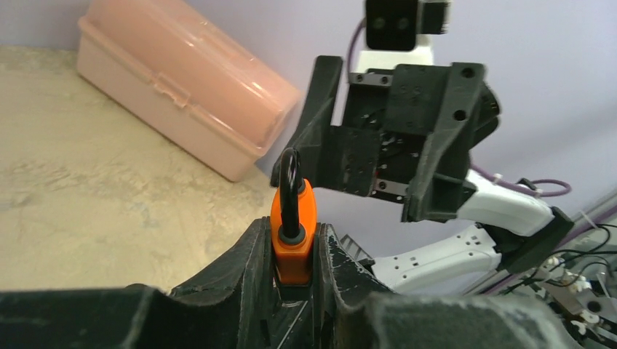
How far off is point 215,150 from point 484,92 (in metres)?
0.524

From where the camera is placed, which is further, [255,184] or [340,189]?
[255,184]

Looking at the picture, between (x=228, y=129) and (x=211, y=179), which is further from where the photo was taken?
(x=211, y=179)

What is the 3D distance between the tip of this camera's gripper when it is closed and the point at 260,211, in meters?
0.559

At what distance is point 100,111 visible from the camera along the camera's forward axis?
605mm

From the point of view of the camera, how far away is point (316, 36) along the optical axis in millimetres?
730

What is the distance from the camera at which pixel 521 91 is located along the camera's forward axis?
624 mm

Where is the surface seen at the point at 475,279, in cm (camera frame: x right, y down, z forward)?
(38.4, 24.2, 73.4)

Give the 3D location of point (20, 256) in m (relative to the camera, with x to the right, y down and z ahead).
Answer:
(-0.342, 0.092, 0.361)

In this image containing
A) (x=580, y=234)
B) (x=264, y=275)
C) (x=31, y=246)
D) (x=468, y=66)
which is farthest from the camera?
(x=580, y=234)

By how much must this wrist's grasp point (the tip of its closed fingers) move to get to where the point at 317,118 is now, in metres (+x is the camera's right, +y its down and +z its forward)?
(0.011, -0.062, 0.053)

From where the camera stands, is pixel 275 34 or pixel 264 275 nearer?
pixel 264 275

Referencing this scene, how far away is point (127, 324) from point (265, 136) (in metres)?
0.619

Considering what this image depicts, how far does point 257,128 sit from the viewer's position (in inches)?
24.57

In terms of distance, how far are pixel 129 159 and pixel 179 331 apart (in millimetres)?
611

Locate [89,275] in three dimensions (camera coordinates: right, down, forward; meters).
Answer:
(-0.284, 0.124, 0.392)

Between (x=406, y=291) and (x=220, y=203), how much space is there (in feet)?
1.268

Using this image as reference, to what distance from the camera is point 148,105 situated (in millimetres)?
627

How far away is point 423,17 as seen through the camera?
0.228 m

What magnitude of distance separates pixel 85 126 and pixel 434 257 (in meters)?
0.641

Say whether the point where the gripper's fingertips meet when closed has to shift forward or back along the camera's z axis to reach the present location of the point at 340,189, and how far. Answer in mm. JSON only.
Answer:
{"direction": "forward", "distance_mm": 86}

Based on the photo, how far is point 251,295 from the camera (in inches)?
3.32

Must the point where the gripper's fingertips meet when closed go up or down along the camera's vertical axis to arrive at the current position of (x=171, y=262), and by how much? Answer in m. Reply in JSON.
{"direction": "down", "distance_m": 0.106}

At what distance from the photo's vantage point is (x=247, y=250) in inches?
4.01

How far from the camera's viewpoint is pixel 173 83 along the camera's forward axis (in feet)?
1.948

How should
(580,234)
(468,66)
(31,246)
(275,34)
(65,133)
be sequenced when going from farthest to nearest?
1. (275,34)
2. (580,234)
3. (65,133)
4. (31,246)
5. (468,66)

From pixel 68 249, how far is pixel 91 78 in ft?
1.304
